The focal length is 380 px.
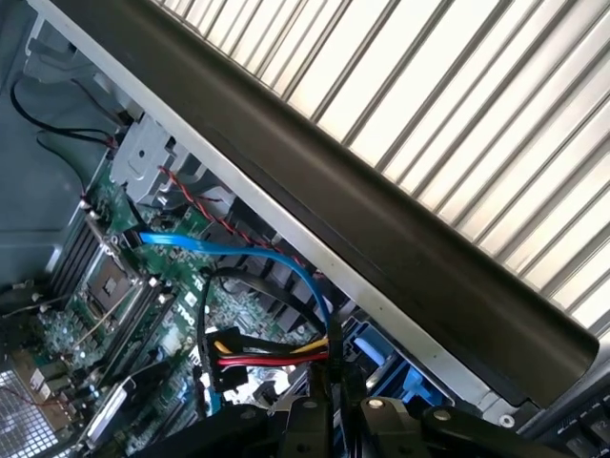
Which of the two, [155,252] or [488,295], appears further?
[155,252]

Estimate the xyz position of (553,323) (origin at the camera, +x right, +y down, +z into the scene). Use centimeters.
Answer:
(9.2, 3.3, 13.7)

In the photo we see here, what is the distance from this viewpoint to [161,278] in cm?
40.5

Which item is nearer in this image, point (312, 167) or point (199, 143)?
point (312, 167)

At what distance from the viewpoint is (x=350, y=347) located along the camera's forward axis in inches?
7.15

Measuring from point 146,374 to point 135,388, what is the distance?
0.61 inches

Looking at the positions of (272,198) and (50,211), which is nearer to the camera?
(272,198)

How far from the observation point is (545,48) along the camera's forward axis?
27.7 cm

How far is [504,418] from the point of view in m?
0.140

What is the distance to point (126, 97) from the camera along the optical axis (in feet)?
1.011

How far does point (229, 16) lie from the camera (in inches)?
15.14

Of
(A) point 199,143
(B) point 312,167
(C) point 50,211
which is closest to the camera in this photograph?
(B) point 312,167

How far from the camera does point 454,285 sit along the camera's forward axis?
14.6 centimetres

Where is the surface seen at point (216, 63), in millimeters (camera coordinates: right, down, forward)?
(-46, -89, 195)

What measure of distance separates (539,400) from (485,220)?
185 mm

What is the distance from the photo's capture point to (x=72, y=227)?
456 mm

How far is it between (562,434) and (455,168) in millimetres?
204

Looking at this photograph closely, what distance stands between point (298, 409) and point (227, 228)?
0.187 meters

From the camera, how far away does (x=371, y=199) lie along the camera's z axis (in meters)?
0.160

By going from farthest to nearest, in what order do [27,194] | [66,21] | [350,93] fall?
[27,194] > [350,93] > [66,21]

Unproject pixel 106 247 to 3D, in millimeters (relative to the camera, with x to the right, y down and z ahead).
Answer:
(-229, 16, 432)

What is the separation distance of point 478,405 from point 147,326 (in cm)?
34.8

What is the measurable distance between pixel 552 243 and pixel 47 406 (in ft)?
1.844
